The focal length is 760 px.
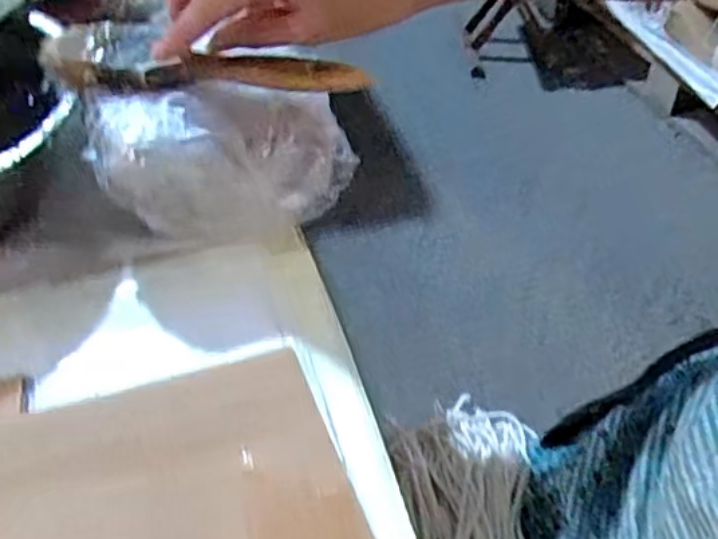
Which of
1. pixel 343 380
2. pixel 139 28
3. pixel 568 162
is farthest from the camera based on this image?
pixel 568 162

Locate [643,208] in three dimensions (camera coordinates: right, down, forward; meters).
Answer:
(0.601, -0.129, 1.600)

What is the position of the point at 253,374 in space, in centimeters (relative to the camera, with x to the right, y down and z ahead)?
(-5.0, 5.0, 35.9)

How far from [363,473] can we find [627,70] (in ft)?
5.454

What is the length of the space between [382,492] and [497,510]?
8.8 centimetres

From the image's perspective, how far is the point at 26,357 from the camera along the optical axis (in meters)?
0.367

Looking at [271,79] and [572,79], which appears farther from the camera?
[572,79]

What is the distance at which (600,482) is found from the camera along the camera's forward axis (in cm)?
36.2

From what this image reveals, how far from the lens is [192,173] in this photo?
387 mm

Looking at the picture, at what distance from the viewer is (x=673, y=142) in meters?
1.679

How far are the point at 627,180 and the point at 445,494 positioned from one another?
54.53 inches

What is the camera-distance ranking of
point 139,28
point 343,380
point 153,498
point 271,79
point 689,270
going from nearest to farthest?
1. point 153,498
2. point 343,380
3. point 271,79
4. point 139,28
5. point 689,270

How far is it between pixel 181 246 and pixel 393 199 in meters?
1.206

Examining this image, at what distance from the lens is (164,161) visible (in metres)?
0.381

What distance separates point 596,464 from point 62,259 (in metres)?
0.298

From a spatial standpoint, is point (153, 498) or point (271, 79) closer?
point (153, 498)

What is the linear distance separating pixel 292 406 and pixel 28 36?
0.295 m

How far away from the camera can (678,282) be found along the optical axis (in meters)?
1.475

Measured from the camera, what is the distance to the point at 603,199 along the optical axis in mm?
1603

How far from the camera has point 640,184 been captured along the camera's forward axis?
1.621 metres

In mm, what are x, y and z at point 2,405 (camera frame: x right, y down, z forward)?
(-161, 61, 341)

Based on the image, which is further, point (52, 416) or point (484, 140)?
point (484, 140)

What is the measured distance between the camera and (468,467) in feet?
1.342
